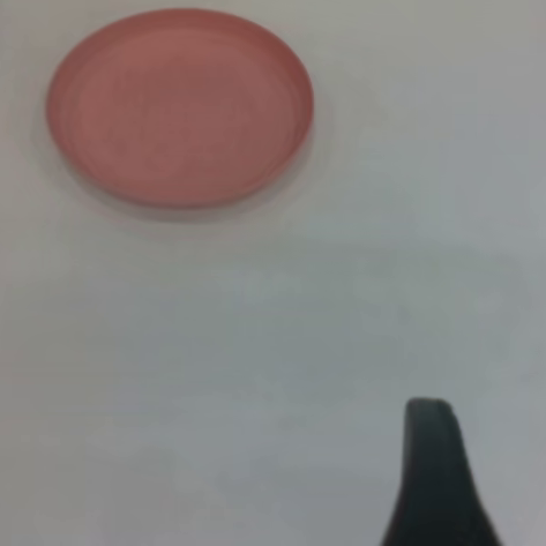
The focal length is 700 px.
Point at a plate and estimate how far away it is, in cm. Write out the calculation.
Pixel: (180, 105)
Endpoints: (46, 108), (313, 108)
Apparent size = 313 - 46 = 267 px
Real size ≈ 20.7 cm
Depth = focal length * real size / apparent size = 700 * 20.7 / 267 = 54.3 cm
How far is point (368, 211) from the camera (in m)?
0.525
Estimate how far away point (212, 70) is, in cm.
58.8
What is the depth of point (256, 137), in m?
0.553
